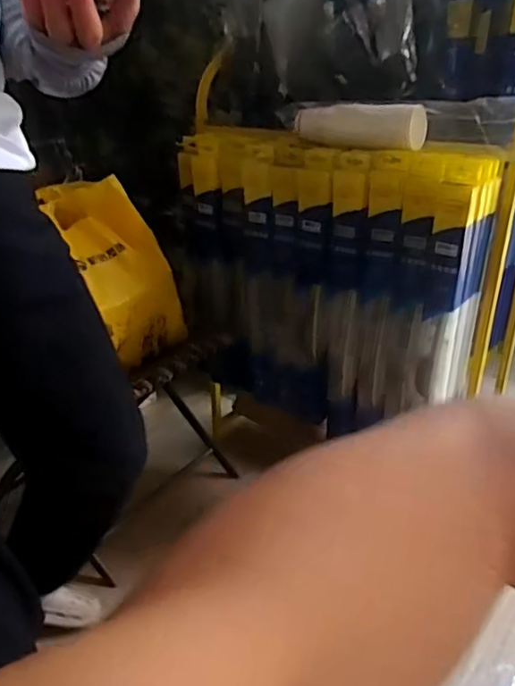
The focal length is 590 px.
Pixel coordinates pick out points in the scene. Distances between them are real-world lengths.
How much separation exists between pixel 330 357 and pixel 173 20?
0.957 meters

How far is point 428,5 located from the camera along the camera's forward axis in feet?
3.401

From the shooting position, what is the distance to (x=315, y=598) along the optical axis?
0.156m

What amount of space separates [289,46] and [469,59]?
1.049ft

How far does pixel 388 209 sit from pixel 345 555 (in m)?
0.911

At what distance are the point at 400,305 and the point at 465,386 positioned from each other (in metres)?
0.218

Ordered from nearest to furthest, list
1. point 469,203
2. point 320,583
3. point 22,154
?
point 320,583
point 22,154
point 469,203

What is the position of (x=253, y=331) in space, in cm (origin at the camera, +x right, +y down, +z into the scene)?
(-0.8, -1.7, 131.9)

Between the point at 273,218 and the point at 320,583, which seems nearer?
the point at 320,583

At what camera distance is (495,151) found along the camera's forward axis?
945 mm

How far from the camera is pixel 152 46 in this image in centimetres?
159.2

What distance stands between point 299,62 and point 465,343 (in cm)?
59.8

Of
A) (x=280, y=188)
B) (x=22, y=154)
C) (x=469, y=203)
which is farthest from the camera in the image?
(x=280, y=188)

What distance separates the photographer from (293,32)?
1.138 meters

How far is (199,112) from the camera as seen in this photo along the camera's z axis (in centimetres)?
132.0

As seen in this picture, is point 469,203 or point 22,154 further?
point 469,203

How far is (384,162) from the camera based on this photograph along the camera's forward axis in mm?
999

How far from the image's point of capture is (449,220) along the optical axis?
94.4 centimetres

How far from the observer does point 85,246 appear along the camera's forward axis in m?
1.158

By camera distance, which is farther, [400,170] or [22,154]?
[400,170]

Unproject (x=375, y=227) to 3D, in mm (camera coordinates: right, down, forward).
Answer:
(201, -190, 1038)

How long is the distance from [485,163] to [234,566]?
0.914 metres

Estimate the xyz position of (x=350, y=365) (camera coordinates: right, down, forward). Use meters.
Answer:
(0.188, 0.052, 1.192)
